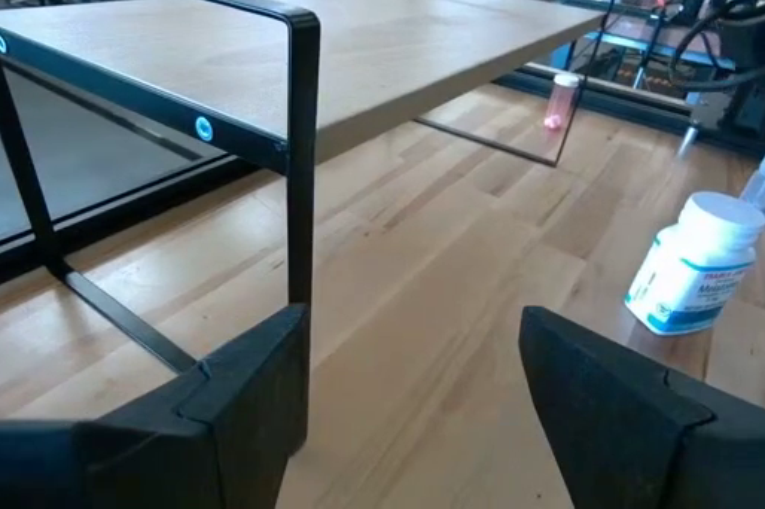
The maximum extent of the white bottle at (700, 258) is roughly 9.0 cm.
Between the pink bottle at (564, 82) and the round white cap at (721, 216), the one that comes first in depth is the round white cap.
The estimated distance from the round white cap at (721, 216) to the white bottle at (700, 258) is 2.5 cm.
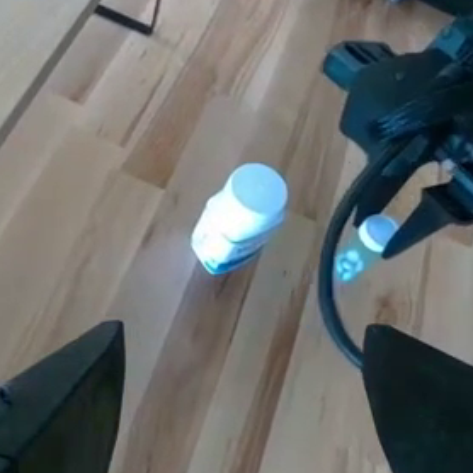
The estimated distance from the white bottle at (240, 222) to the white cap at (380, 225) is 9.2 cm.
